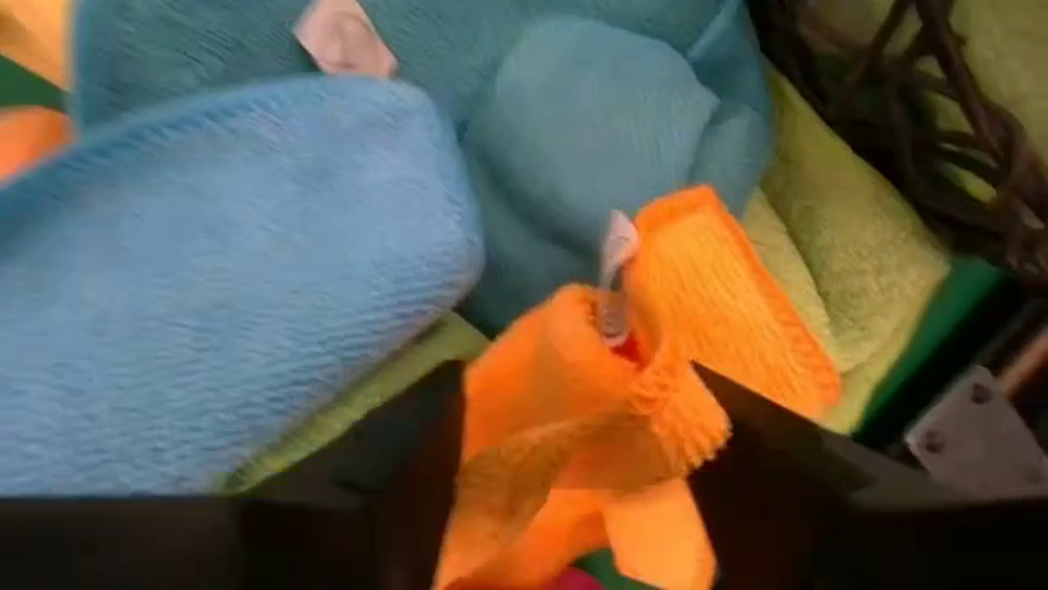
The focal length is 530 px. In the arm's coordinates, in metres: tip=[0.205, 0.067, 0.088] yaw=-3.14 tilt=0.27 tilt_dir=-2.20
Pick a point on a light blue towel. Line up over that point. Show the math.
Light blue towel: pixel (241, 240)
Where the gripper would land: (572, 385)
Error right in the image ~ -0.063 m
Error up in the image ~ 0.029 m
Image right, in the arm's axes = (cos(yaw), sin(yaw)) = (cos(-3.14), sin(-3.14)) = (-1.000, -0.002)
Image up, in the arm's axes = (-sin(yaw), cos(yaw)) = (0.002, -1.000)
Move = error right * image right + error up * image up = -0.063 * (-1.000, -0.002) + 0.029 * (0.002, -1.000) = (0.063, -0.029) m
Target = tip + move = (0.205, 0.067) + (0.063, -0.029) = (0.268, 0.038) m
Distance to move = sqrt(0.063**2 + (-0.029)**2) = 0.069 m
Lined up already (within 0.02 m)? 0.069 >= 0.02, so no
